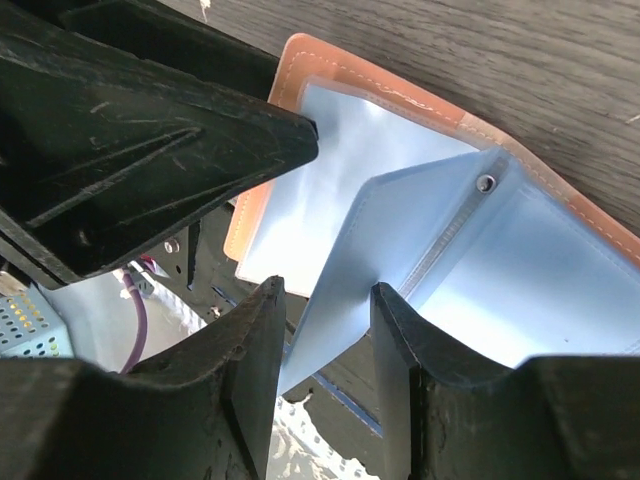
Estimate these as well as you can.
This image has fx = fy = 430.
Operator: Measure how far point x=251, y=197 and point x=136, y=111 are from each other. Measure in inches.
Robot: roughly 2.6 inches
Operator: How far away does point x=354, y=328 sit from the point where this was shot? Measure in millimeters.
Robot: It's roughly 163 millimeters from the lens.
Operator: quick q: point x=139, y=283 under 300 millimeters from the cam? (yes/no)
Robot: no
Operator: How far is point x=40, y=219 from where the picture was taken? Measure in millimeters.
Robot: Roughly 111 millimeters from the viewpoint.
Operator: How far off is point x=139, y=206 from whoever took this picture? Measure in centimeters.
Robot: About 12.8 centimeters from the camera.
